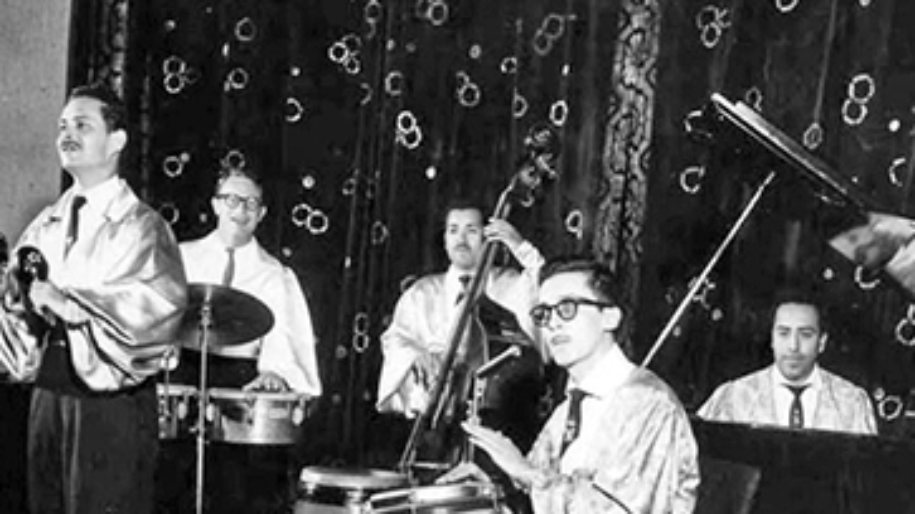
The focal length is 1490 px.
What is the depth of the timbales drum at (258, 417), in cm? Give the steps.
Edges: (206, 411), (307, 415)
True size ≈ 35.3 cm
Size in the image = √((307 − 206)² + (415 − 411)²) = 101 px
Depth = focal length × true size / size in the image = 1490 × 35.3 / 101 = 520.8 cm
